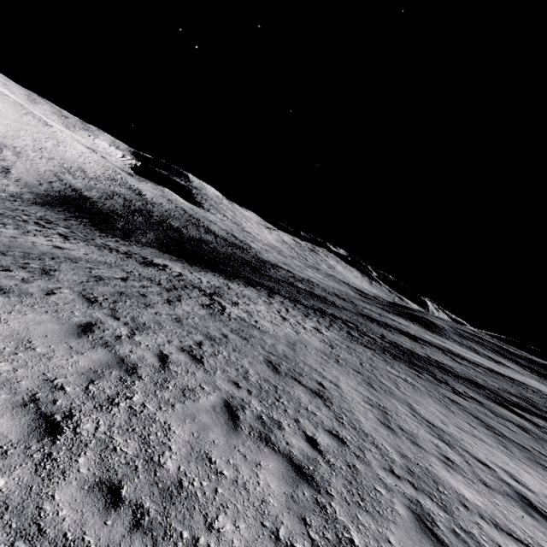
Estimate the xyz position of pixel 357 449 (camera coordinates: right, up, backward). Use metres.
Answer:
(2.01, -4.20, -6.52)

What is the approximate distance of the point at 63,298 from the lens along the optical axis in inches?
314

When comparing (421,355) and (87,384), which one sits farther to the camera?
(421,355)

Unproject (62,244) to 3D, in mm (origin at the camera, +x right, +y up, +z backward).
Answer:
(-12686, 1724, -16469)

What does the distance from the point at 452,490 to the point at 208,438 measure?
246 inches

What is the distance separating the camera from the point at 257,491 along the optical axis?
4.07 meters

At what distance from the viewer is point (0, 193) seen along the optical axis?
157 ft

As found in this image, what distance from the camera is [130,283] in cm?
1330

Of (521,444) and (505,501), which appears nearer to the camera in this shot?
(505,501)

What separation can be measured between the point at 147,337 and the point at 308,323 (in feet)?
58.0

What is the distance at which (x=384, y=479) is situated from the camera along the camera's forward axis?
580cm

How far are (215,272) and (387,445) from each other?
3672cm

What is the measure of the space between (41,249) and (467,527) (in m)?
17.7

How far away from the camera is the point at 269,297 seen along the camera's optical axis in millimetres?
31234

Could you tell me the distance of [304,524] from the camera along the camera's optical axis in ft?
12.6

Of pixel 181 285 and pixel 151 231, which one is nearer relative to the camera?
pixel 181 285

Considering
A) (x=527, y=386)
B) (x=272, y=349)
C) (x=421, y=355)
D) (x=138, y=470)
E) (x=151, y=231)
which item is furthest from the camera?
(x=151, y=231)

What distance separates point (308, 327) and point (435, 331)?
70.5 meters

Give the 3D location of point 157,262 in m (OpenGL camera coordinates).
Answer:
(-11.96, 1.10, -28.23)

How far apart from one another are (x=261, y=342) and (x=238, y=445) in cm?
737

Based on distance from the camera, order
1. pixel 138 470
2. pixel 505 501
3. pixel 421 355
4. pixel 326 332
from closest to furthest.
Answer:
pixel 138 470 < pixel 505 501 < pixel 326 332 < pixel 421 355

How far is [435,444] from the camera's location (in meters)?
9.12

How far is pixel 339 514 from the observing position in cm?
431
